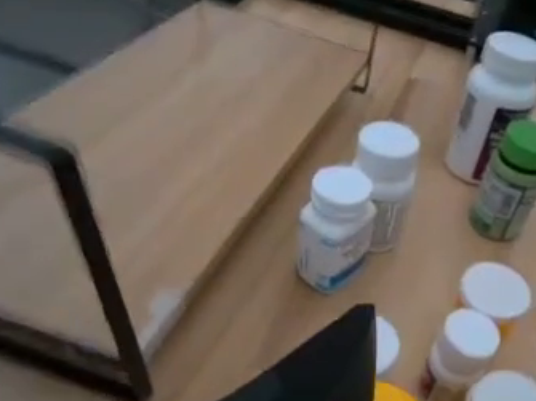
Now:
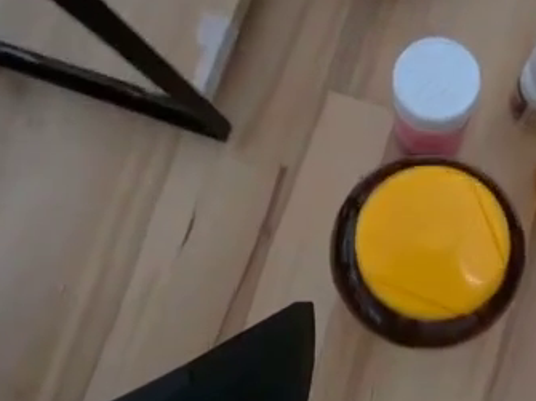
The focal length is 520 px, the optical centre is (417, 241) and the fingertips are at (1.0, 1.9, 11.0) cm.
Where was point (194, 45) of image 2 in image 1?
[145, 313]
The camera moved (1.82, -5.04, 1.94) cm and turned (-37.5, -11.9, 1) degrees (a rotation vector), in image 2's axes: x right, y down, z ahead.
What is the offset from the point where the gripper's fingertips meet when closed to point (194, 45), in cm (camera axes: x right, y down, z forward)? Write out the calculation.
In image 1: (145, 313)
Lens distortion: small
Corrected for the turn = (145, 313) rotated by (37.5, 11.9, -1) degrees = (247, -42)
Parallax in y = -42 − 45 = -87 px
Pixels from centre = -42 − 241 = -283 px
Depth = (focal length × move down − pixels from centre × move ahead) / parallax = (520 × (-5.04) − (-283) × 1.94) / (-87) = (-2620.8 − (-549.02)) / (-87) = -2071.78 / (-87) = 23.8 cm
Right of the camera ≈ -10.3 cm
Down from the camera ≈ -9.1 cm
Offset = (right, down, depth) − fingertips = (-10.3, -9.1, 23.8) − (1.0, 1.9, 11.0) = (-11.3, -11.0, 12.8) cm
Would closing now pinch that exact spot? no
